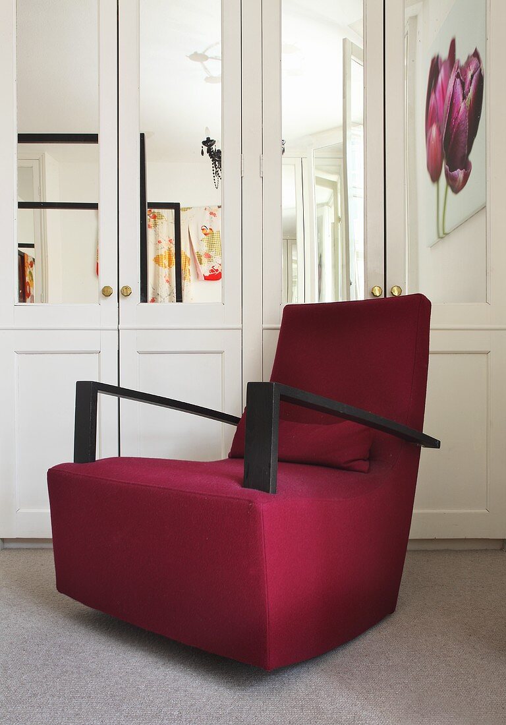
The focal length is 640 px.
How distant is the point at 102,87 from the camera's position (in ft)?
7.72

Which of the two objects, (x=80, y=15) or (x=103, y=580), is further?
(x=80, y=15)

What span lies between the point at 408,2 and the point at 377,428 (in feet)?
5.72

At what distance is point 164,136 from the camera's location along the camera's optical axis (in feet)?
7.70

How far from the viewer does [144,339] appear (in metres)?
2.34

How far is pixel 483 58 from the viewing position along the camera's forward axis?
2342mm

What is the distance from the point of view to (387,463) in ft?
5.24

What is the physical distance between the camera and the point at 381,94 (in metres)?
2.33

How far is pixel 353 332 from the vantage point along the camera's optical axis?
6.10 ft

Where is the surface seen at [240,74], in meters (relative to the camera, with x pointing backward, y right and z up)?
(-2.34, -0.05, 1.05)

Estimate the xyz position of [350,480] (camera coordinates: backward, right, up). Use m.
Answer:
(-1.48, 0.22, -0.27)

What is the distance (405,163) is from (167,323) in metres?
1.05

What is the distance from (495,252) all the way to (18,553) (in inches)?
80.1

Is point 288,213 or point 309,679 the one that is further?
point 288,213

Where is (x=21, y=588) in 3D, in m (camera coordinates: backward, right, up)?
(-1.89, -0.68, -0.67)

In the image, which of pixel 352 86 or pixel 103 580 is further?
pixel 352 86

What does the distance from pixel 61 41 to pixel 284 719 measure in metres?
2.33

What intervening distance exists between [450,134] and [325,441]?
1.37m

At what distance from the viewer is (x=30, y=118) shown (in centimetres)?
238

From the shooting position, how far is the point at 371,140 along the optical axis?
2.34m

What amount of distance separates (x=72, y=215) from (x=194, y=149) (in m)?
0.51
